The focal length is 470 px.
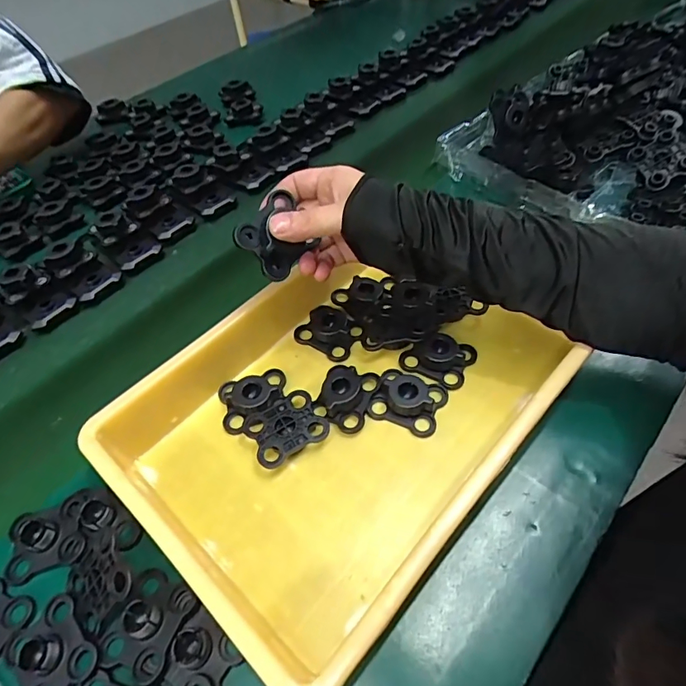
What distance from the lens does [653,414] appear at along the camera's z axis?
387 millimetres

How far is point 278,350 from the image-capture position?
17.51 inches

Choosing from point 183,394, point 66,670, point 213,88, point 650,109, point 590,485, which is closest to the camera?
point 66,670

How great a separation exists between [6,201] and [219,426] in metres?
0.491

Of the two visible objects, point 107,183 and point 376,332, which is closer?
point 376,332

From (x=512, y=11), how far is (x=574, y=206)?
0.760 m

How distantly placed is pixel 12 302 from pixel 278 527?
1.301 feet

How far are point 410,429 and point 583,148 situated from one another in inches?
16.92

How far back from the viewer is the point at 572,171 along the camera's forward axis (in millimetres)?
552

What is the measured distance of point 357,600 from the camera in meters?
0.313

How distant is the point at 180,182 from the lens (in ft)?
2.012

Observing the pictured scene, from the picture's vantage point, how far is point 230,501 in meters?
0.365

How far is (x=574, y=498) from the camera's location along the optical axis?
0.349 metres

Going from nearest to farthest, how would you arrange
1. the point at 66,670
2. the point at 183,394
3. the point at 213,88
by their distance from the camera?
1. the point at 66,670
2. the point at 183,394
3. the point at 213,88

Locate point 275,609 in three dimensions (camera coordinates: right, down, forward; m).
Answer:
(-0.045, 0.179, 0.315)

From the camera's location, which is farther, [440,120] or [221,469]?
[440,120]

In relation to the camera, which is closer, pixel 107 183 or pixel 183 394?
pixel 183 394

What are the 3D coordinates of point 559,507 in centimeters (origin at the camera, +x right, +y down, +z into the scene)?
(16.0, 12.1, 34.6)

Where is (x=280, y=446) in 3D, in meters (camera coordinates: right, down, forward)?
(-0.049, 0.082, 0.371)

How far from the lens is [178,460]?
0.385 m

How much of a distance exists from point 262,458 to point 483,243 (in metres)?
0.229

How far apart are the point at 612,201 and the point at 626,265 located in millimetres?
283

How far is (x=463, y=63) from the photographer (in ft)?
2.949
